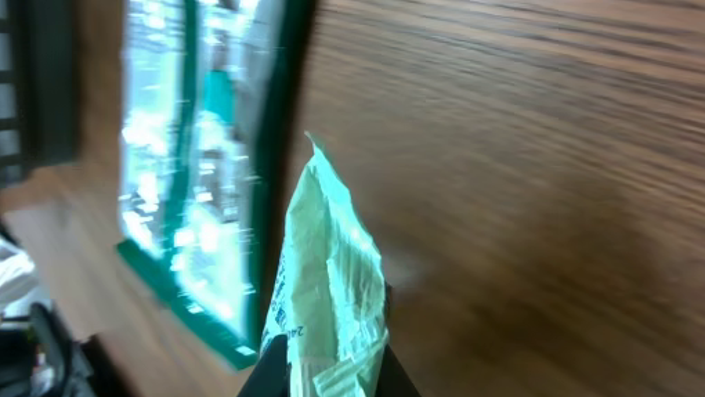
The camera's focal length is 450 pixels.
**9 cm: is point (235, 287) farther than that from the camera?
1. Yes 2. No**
1.

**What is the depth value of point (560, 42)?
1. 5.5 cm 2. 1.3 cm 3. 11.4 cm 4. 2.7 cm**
3.

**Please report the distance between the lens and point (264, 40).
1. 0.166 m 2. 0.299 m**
1.

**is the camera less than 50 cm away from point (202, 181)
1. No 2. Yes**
2.

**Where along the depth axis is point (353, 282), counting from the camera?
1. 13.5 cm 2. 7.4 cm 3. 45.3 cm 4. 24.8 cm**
2.

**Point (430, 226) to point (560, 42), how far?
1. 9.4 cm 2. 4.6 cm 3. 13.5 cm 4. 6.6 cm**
4.

